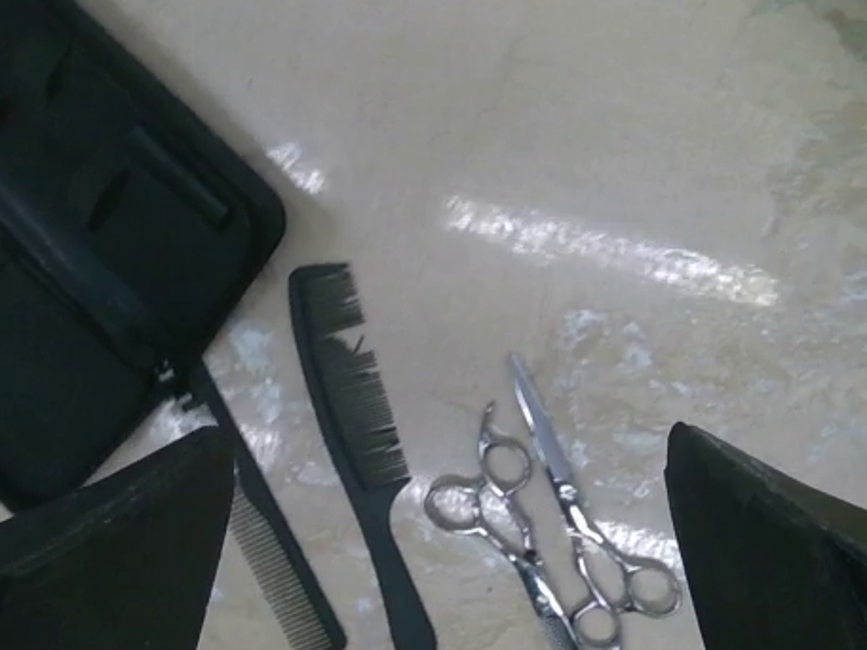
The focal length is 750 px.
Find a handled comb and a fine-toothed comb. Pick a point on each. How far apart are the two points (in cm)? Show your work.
Handled comb: at (362, 457), depth ≈ 36.7 cm
Fine-toothed comb: at (278, 557), depth ≈ 37.5 cm
Offset across the image ≈ 6.8 cm
Depth offset = 37.5 − 36.7 = 0.8 cm
Straight-line distance = √(offset across the image² + depth offset²) = √(6.8² + 0.8²) = 6.8 cm
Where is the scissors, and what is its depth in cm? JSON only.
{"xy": [571, 508], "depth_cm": 36.2}
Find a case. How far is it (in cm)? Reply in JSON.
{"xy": [21, 265], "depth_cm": 36.3}
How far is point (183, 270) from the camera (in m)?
0.348
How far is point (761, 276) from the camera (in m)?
0.347
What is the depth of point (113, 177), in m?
0.338
